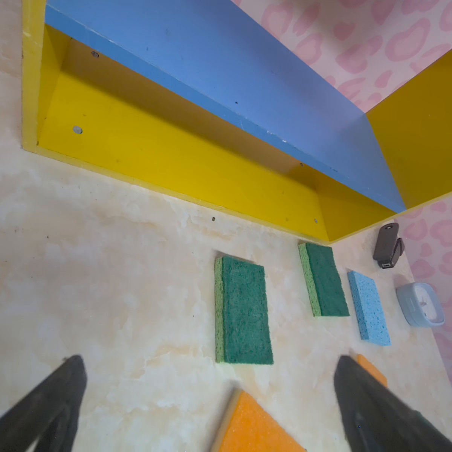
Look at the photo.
From the end effector fingertips to the dark green sponge at (x=240, y=297) it is 9 inches.
The approach depth from the fingertips to the orange sponge at (x=251, y=430) is about 3 inches.
To line up with the orange sponge at (x=251, y=430), the gripper must shift right.
To line the gripper up with the orange sponge at (x=251, y=430) in its own frame, it must move 8 inches down.
